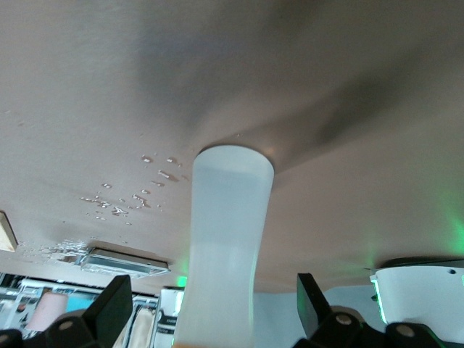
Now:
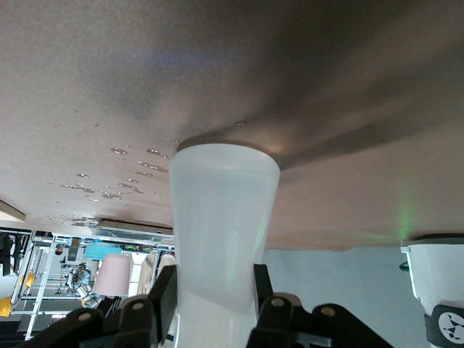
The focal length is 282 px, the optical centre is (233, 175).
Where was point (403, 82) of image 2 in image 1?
[327, 108]
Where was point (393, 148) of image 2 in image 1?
[335, 157]
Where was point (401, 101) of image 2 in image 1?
[329, 120]
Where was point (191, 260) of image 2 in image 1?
[200, 224]
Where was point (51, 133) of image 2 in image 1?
[104, 140]
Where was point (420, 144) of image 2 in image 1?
[350, 154]
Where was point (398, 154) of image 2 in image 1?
[339, 162]
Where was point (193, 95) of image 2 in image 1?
[211, 112]
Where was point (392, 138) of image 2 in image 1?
[332, 148]
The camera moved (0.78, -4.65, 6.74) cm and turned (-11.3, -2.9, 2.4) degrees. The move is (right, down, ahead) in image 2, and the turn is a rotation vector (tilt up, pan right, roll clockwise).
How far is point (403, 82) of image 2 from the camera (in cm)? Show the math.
Same point in image 1: (327, 108)
Lens distortion: small
With the camera's turn undone = (327, 108) rotated by (11.3, 2.9, -2.4) degrees = (346, 39)
Shift in x = 346 - 403 = -57 px
Pixels from centre = 346 - 233 = 113 px
Depth = (focal length * move right - pixels from centre * move ahead) / shift = (282 * 0.78 - 113 * 6.74) / (-57) = (219.96 - 761.62) / (-57) = -541.66 / (-57) = 9.5 cm
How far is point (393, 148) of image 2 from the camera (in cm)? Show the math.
Same point in image 1: (335, 157)
Lens distortion: small
With the camera's turn undone = (335, 157) rotated by (11.3, 2.9, -2.4) degrees = (353, 94)
Shift in y = 94 - 148 = -54 px
Pixels from centre = 94 - 175 = -81 px
Depth = (focal length * move down - pixels from centre * move ahead) / shift = (282 * (-4.65) - (-81) * 6.74) / (-54) = (-1311.3 - (-545.94)) / (-54) = -765.36 / (-54) = 14.2 cm
